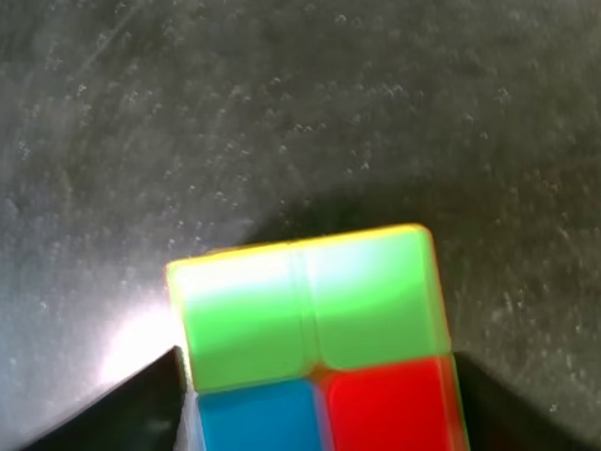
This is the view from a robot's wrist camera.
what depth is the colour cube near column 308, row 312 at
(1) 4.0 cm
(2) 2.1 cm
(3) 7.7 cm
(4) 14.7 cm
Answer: 3
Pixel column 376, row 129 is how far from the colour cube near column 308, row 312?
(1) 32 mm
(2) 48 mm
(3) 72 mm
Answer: 3
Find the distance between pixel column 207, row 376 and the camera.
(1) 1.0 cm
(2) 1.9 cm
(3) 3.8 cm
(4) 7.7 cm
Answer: 4
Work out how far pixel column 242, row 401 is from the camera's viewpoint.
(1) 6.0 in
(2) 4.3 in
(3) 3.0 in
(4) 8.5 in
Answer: 3
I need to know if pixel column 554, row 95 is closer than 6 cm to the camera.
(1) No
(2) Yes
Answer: 1
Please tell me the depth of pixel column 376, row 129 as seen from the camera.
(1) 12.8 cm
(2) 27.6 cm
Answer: 1
